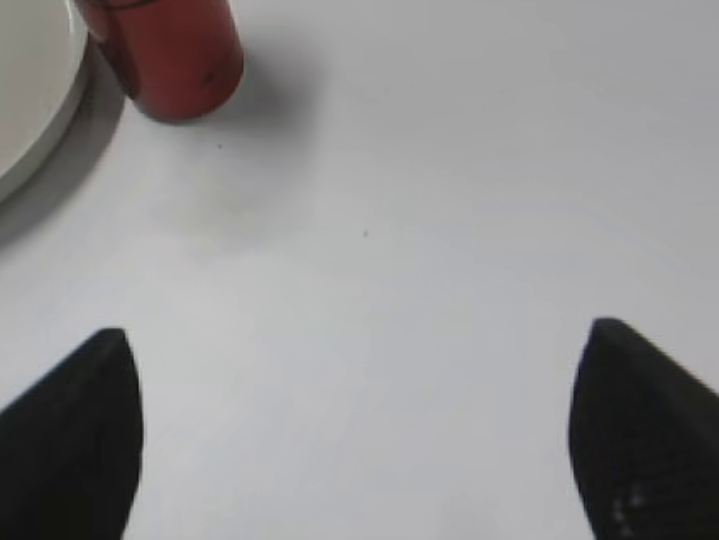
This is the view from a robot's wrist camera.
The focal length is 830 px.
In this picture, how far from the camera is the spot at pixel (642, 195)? approx. 0.346 m
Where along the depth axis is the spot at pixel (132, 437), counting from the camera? approx. 0.117 m
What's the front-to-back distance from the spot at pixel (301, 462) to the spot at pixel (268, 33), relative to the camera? approx. 0.065 m
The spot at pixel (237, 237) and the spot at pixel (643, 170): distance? approx. 0.174 m
